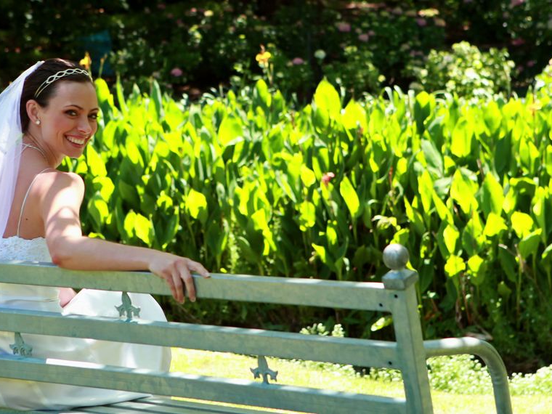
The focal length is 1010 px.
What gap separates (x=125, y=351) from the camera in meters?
2.68

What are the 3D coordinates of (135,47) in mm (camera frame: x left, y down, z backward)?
(1656, -1879, -11813)

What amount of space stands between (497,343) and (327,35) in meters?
8.36

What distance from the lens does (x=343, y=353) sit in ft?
6.68

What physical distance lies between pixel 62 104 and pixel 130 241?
7.26 feet

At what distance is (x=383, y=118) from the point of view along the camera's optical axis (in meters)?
4.73

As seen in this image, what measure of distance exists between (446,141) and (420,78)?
19.9 ft

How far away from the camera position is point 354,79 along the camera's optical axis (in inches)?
414

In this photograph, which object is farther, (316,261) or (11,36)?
(11,36)

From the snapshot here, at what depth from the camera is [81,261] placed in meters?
2.25

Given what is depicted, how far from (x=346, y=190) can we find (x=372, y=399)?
2468 mm

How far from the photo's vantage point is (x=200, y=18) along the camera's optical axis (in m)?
12.8

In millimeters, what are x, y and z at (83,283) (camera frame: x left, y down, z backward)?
(439, 175, -2288)

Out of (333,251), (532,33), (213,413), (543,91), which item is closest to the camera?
(213,413)

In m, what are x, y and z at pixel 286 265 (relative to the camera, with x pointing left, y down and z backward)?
(-0.05, 0.28, -4.74)

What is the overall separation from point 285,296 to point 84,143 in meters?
1.02

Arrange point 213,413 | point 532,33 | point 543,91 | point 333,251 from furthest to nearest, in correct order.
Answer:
point 532,33 → point 543,91 → point 333,251 → point 213,413

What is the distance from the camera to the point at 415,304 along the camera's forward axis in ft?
6.34

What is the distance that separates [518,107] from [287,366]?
166 cm

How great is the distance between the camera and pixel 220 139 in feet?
16.4

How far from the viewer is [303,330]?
4670mm

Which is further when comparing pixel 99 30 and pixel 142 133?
pixel 99 30

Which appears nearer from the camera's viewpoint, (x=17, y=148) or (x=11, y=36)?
(x=17, y=148)
